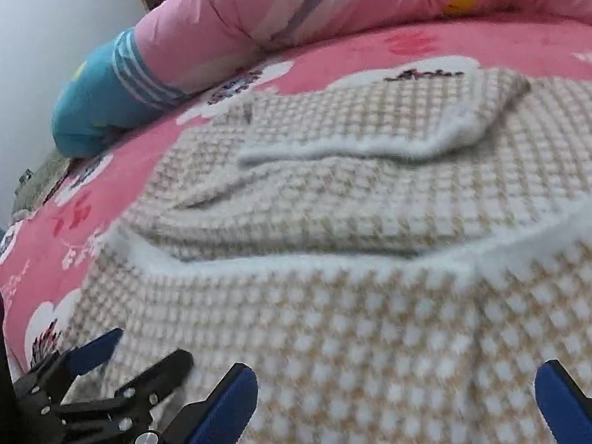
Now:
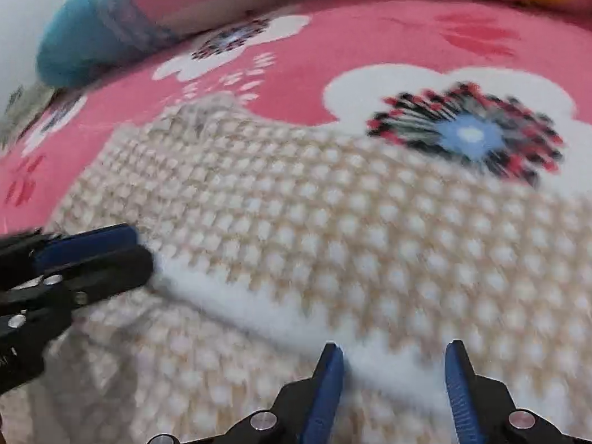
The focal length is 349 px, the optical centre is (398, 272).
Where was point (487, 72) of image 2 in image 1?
[421, 62]
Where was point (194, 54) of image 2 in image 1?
[208, 102]
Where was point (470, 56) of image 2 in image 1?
[408, 57]
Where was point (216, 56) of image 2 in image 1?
[228, 98]
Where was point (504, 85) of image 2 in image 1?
[432, 65]
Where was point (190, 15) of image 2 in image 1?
[195, 76]
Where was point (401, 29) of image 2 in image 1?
[360, 53]
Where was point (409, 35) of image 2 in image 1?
[366, 55]
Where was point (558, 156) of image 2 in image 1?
hidden
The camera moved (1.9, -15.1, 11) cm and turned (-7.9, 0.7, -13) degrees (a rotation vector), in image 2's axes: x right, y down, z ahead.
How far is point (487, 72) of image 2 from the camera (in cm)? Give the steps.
In image 1: (421, 62)
Lens distortion: too large to triangulate
Estimated depth: about 25.8 cm
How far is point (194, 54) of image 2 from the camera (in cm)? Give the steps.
In image 1: (208, 102)
Lens distortion: too large to triangulate
Estimated depth: about 37.4 cm
